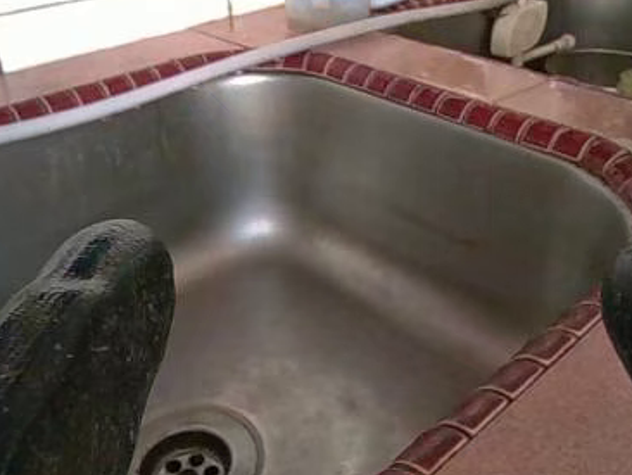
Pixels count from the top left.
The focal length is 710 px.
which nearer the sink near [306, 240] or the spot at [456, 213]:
the spot at [456, 213]
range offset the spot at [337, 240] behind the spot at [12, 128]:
121 millimetres
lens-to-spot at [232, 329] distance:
495 millimetres
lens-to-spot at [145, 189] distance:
486 millimetres
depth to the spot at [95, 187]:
459 millimetres
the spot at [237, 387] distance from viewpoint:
454 millimetres
